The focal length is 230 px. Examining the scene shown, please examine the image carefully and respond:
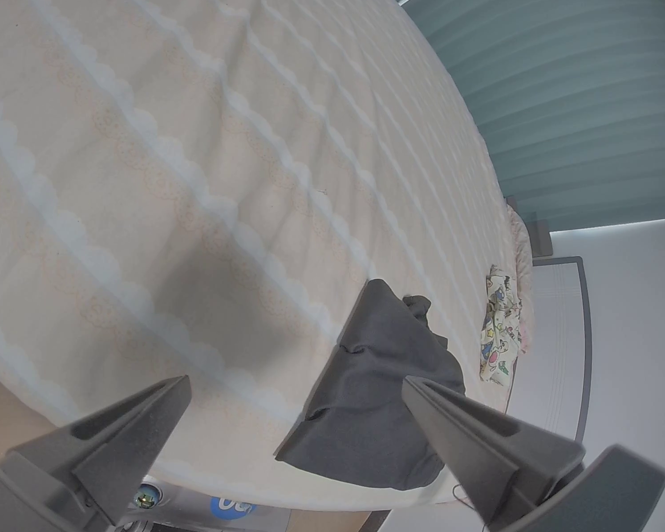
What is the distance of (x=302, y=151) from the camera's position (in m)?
0.186

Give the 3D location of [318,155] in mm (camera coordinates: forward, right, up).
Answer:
(199, -10, 101)

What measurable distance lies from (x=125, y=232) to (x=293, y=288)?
117 mm

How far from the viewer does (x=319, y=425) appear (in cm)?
15.8

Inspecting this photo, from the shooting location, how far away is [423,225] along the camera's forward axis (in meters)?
0.331

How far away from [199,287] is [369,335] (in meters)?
0.146

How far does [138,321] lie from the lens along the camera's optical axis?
0.096 metres

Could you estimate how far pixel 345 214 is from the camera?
21.5 centimetres

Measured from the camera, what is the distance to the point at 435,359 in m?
0.266

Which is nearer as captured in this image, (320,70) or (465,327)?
(320,70)

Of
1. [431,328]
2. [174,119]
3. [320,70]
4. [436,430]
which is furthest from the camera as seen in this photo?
[431,328]

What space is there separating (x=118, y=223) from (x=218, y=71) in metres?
0.142

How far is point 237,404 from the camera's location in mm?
129

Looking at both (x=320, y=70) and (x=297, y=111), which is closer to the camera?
(x=297, y=111)

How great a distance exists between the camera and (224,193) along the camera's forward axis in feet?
0.447

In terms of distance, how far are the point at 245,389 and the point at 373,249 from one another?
175mm

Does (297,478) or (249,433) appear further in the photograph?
(297,478)

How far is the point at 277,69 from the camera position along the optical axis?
0.577ft

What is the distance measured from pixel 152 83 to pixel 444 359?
16.23 inches

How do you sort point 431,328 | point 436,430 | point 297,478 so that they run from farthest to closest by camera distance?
point 431,328 → point 297,478 → point 436,430

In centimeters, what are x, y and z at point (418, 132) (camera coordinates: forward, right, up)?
(37.8, 16.1, 23.8)

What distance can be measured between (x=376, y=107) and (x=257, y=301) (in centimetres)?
30.4

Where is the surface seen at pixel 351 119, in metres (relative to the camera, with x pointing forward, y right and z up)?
(0.242, 0.027, 0.169)
